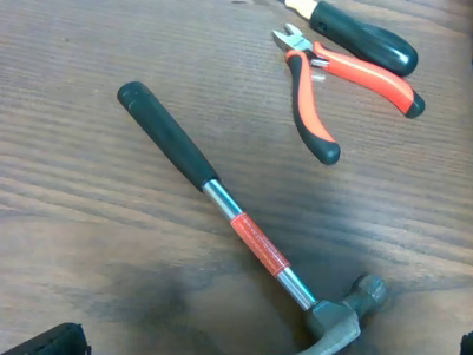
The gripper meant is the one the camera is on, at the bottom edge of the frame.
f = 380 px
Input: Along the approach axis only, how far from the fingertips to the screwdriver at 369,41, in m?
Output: I'd say 0.196 m.
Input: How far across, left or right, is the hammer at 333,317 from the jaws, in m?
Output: About 0.025 m right, I think.
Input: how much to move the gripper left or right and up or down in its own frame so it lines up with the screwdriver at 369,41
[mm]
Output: Go 59 mm right and 63 mm up.
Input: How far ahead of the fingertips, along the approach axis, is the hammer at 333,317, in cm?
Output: Roughly 5.8 cm ahead of the tips.
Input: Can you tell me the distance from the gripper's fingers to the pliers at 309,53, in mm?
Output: roughly 201 mm
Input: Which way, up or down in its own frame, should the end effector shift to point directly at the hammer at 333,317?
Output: Shift down.
